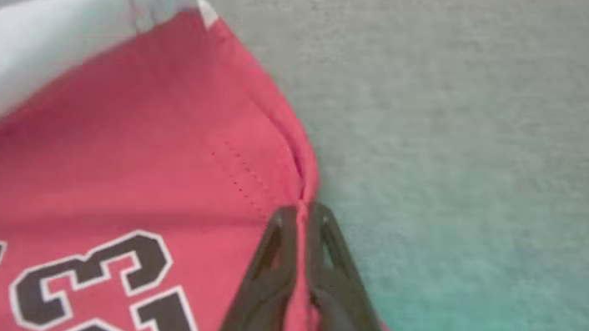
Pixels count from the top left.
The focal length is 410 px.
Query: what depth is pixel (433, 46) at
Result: It's about 12.2 cm away.
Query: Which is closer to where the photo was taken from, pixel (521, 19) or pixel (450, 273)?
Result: That's pixel (450, 273).
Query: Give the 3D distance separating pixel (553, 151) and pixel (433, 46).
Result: It's about 4.4 cm.
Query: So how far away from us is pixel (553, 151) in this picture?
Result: Its depth is about 10.5 cm.
